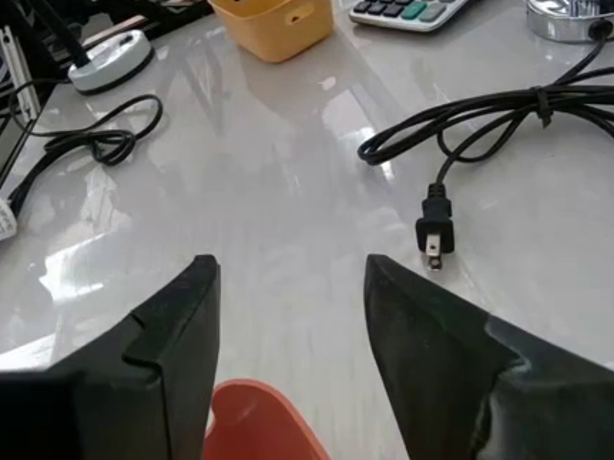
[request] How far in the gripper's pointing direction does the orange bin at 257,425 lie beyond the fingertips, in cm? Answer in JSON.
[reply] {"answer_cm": 4.6}
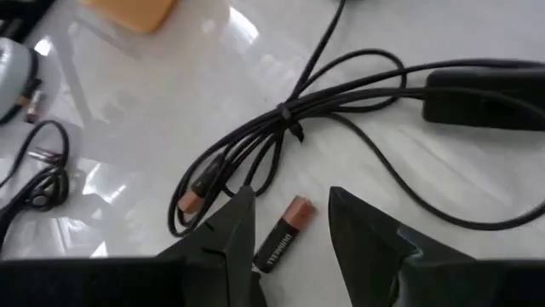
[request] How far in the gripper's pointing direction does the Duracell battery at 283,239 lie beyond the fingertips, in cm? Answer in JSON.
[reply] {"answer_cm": 4.4}
